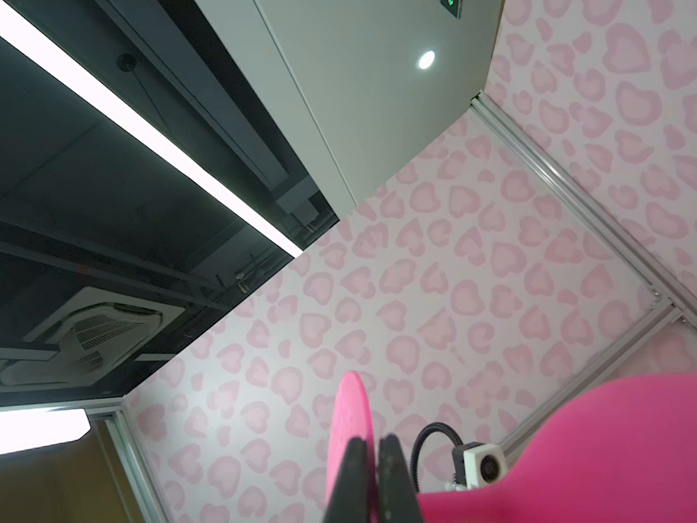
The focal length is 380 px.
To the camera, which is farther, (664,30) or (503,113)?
(503,113)

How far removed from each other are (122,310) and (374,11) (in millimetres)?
2361

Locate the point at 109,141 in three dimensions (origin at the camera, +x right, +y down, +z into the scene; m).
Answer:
(-1.482, -0.703, 2.433)

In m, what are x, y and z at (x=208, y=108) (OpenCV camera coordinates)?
(-0.871, -0.901, 2.400)

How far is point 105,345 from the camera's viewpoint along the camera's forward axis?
2814 mm

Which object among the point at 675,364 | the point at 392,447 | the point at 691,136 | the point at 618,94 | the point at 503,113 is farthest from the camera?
the point at 503,113

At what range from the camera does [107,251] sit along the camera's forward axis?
97.31 inches

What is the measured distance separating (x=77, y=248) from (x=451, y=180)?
8.050 ft

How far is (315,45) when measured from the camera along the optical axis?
187.8cm

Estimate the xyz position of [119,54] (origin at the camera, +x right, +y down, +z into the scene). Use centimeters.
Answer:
(-121.1, -103.2, 205.2)

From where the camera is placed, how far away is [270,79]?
1.903 m

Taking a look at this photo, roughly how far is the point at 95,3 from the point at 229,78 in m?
0.697

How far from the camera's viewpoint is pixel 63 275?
2.377 m

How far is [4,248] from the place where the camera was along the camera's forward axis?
1949 millimetres

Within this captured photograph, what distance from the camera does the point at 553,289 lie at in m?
0.751

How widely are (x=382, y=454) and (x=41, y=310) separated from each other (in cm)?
289.7

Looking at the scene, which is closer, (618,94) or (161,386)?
(618,94)

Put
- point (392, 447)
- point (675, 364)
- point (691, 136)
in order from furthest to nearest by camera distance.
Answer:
point (675, 364), point (691, 136), point (392, 447)

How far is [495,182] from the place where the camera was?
823 millimetres

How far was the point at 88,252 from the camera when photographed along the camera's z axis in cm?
247.2

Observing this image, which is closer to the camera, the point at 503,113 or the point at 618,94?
the point at 618,94

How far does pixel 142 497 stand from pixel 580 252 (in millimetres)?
986

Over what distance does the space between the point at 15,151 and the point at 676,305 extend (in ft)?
9.640
